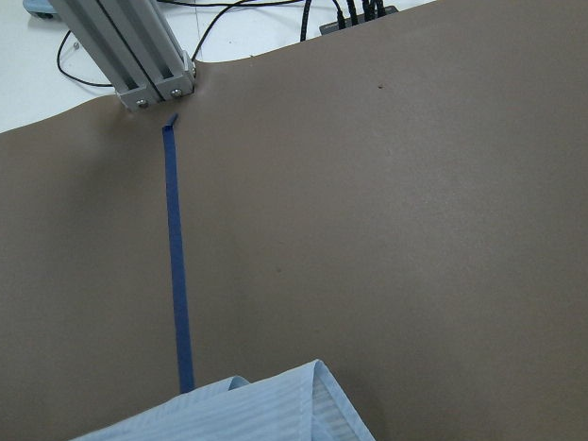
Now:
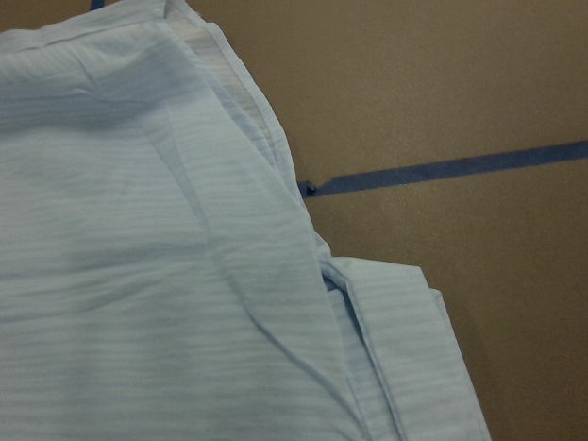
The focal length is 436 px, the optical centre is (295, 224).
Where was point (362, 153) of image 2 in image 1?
out of view
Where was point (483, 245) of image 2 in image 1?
out of view
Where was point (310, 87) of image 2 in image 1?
[422, 424]
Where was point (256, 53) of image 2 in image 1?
[354, 371]
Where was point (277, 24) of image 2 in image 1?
[368, 324]
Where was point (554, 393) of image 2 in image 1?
out of view
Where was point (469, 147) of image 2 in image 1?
out of view
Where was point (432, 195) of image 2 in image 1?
out of view
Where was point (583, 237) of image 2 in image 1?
out of view
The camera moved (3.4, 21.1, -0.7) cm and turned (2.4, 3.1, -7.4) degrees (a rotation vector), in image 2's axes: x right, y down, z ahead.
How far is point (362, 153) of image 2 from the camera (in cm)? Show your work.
Match in image 1: out of view, so can't triangulate
Depth by eye ≈ 22.5 cm
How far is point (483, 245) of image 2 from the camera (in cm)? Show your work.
Match in image 1: out of view, so can't triangulate
Depth by eye ≈ 19.5 cm
